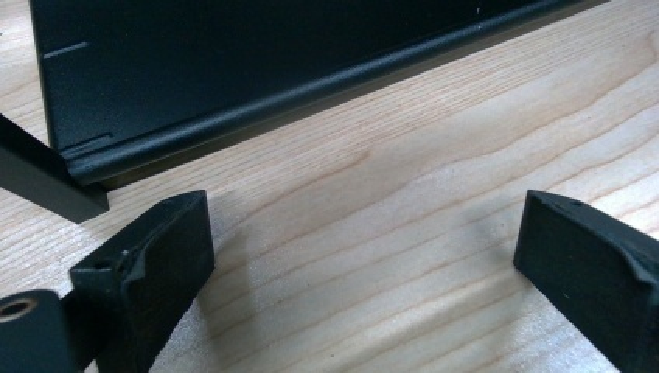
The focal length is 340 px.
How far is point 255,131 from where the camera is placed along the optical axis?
0.15 meters

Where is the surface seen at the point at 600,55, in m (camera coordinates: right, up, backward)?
(0.133, 0.065, -0.164)

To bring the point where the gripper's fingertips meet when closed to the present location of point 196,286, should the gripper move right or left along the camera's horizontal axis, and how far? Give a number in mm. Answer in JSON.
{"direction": "left", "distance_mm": 45}

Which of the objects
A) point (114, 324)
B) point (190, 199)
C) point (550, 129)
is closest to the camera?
point (114, 324)

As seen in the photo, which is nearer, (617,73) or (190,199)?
(190,199)

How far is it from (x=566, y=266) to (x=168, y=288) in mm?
91

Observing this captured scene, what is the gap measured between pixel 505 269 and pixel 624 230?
0.06 meters

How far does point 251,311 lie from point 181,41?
0.12 metres

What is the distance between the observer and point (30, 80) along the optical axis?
16.0 centimetres

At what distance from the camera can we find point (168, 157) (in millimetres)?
138

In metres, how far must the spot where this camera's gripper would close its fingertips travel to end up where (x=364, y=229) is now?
0.02

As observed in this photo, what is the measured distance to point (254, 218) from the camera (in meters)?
0.13

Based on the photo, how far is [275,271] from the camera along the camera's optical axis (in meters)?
0.12

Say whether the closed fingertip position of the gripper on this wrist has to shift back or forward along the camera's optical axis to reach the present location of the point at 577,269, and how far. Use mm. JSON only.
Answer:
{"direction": "back", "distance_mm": 39}

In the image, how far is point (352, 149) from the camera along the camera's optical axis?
0.14m

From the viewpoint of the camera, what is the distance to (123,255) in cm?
6.2

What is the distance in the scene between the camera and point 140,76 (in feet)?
0.46

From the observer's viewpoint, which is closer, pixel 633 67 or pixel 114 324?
pixel 114 324

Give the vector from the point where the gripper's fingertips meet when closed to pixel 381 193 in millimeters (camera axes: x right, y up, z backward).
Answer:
(11, 5, -22)

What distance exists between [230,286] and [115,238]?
0.06 m

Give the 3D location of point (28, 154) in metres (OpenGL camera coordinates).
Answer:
(-0.095, 0.010, -0.105)

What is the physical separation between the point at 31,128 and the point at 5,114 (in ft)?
0.05

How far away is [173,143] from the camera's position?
0.425ft

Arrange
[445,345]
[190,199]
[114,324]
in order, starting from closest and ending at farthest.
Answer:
1. [114,324]
2. [190,199]
3. [445,345]

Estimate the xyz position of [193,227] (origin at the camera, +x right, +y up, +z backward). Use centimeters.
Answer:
(-3.5, -1.0, -8.6)

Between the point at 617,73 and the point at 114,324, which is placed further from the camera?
the point at 617,73

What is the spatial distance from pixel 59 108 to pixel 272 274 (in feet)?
0.36
